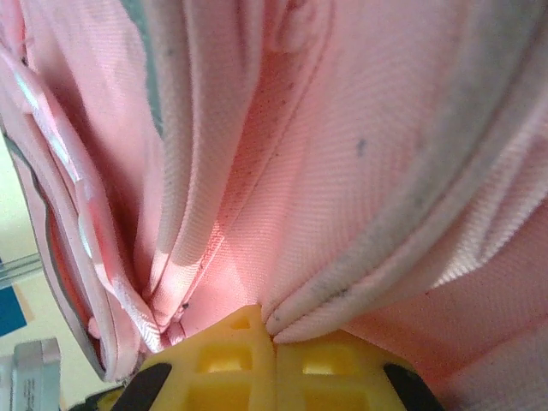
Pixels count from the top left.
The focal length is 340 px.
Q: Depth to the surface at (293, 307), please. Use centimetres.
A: Around 7.1 cm.
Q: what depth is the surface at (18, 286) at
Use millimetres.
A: Around 744 mm.
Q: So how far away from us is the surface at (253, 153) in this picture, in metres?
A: Around 0.084 m.
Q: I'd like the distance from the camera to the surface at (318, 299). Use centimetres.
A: Around 6.8 cm.
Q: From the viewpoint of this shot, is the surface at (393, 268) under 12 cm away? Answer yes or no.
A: Yes.
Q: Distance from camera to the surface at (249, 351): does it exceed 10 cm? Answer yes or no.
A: No.
